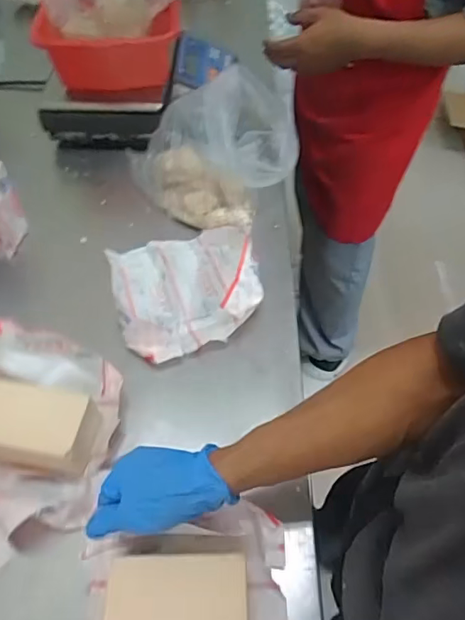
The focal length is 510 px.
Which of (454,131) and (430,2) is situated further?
(454,131)

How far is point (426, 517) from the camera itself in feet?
1.123

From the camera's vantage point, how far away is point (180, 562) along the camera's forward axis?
44.9cm

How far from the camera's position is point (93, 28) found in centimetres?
78.9

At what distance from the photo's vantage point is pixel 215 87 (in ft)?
2.419

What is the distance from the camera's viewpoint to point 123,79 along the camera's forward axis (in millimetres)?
775

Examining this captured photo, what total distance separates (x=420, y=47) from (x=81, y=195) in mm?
597

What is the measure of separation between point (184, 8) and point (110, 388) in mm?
1000

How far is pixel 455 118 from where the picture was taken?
2.186m

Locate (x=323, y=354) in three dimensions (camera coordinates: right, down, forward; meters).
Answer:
(0.246, 0.117, 1.388)

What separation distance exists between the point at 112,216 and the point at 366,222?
60.0 centimetres

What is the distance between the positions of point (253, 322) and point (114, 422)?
21.0cm

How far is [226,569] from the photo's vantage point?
17.53 inches

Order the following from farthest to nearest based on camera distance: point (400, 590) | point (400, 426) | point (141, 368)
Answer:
1. point (141, 368)
2. point (400, 426)
3. point (400, 590)

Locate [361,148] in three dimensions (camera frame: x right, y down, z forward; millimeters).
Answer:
(259, -325, 1002)

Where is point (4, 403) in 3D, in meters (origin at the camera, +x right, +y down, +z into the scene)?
(-0.233, 0.095, 0.527)

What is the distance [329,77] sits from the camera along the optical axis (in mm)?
848

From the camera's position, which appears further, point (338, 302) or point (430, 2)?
point (338, 302)

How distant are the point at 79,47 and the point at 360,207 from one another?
662 mm

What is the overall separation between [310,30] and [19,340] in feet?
2.012

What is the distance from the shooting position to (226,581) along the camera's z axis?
0.442 m

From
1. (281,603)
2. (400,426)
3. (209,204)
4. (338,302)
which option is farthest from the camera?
(338,302)

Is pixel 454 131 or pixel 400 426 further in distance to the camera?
pixel 454 131
